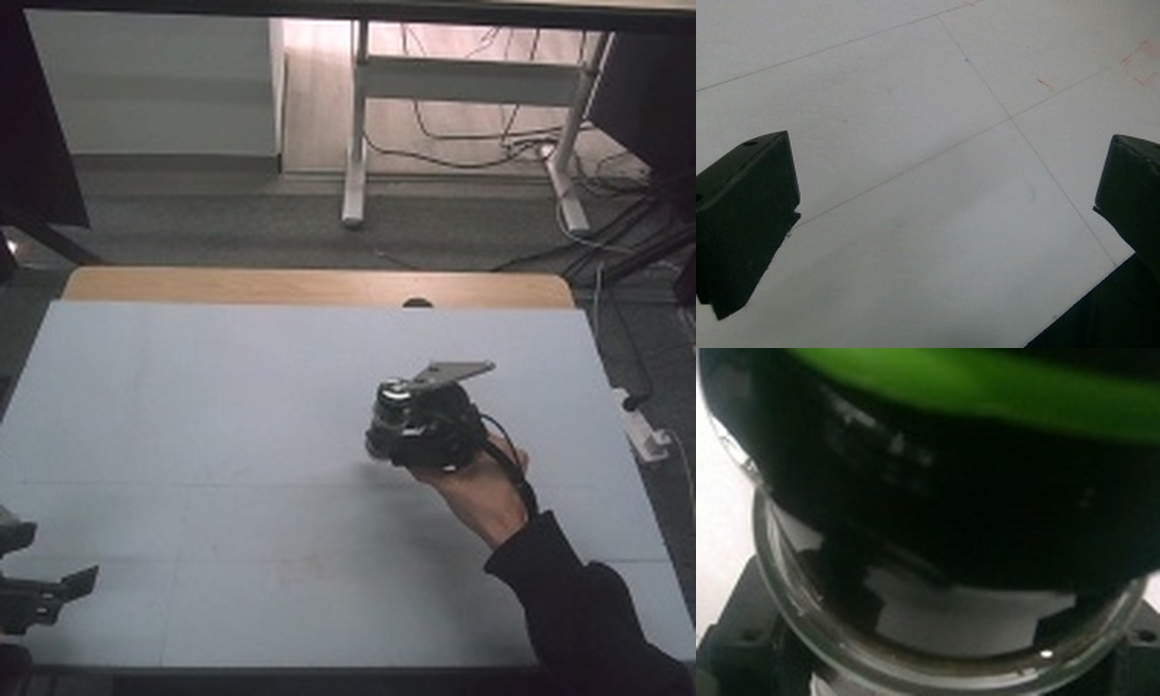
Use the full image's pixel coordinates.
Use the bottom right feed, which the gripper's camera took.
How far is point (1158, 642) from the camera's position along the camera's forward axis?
0.248 feet

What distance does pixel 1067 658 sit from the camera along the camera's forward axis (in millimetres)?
67

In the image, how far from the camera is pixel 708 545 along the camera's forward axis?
201mm

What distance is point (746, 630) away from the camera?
2.86 inches

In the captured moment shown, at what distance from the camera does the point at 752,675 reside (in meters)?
0.069

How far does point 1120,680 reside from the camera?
74mm

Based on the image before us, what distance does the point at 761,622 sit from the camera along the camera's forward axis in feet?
0.243

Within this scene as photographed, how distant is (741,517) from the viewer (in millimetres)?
208
